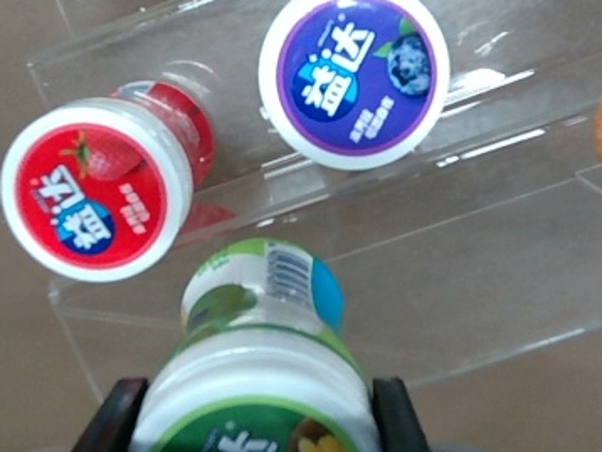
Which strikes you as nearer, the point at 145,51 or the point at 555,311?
the point at 145,51

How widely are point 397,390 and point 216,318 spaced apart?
45 millimetres

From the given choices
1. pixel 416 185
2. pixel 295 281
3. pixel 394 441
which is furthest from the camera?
pixel 416 185

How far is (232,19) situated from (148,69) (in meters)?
0.05

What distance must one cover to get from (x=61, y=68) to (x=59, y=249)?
183mm

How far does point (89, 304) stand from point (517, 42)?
0.28m

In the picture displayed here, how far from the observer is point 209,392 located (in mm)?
129

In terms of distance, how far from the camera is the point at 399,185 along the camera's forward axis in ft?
1.18

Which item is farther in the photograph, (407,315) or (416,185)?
(407,315)

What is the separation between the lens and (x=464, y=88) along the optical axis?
0.34 meters

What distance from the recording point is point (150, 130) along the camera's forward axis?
19.0 cm

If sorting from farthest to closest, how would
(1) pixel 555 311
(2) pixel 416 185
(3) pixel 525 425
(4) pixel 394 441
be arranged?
(3) pixel 525 425
(1) pixel 555 311
(2) pixel 416 185
(4) pixel 394 441

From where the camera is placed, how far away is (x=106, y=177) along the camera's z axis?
0.625ft

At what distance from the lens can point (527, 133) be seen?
0.35 meters

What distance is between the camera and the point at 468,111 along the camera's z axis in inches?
13.64

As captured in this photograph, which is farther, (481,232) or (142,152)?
(481,232)

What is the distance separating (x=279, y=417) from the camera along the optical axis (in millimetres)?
129

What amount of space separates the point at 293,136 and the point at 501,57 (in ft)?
0.65

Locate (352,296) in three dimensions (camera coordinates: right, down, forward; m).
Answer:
(0.030, 0.040, 0.380)

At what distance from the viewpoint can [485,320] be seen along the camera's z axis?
1.270ft

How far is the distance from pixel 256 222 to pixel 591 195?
188mm

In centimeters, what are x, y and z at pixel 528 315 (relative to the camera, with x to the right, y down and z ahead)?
(13.5, 5.2, 38.5)

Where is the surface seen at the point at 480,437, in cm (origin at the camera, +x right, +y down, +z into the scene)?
(11.2, 13.2, 41.2)
